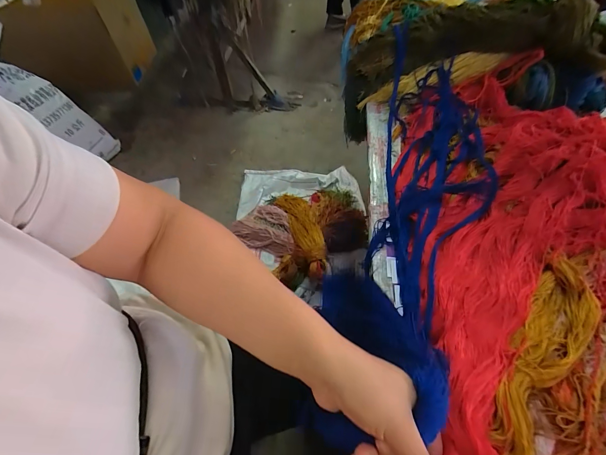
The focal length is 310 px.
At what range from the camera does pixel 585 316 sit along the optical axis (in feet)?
1.04

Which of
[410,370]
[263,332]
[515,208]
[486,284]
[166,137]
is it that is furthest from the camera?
[166,137]

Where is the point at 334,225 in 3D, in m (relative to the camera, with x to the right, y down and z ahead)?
(0.114, -0.008, 1.106)

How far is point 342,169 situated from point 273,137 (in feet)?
1.39

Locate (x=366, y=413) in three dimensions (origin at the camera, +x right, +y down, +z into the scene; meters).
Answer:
(0.048, 0.140, 0.233)

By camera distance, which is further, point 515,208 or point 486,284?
point 515,208

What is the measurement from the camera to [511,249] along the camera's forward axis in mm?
361

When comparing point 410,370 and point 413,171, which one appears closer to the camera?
point 410,370

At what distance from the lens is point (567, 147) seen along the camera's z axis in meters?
0.39

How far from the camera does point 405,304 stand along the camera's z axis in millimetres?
361

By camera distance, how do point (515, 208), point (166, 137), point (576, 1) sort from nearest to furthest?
1. point (515, 208)
2. point (576, 1)
3. point (166, 137)

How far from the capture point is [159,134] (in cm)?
184.0

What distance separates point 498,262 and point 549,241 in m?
0.06

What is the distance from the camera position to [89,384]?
0.20 meters

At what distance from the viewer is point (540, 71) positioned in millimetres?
512

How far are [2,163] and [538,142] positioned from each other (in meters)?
0.55

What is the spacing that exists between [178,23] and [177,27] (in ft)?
0.17

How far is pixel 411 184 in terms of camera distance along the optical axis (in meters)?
0.46

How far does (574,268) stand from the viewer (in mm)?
340

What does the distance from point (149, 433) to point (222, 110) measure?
5.832 ft

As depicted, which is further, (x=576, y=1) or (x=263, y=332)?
(x=576, y=1)

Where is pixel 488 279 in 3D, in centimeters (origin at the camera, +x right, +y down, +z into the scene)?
(20.5, 5.8, 34.3)

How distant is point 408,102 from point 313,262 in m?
0.53
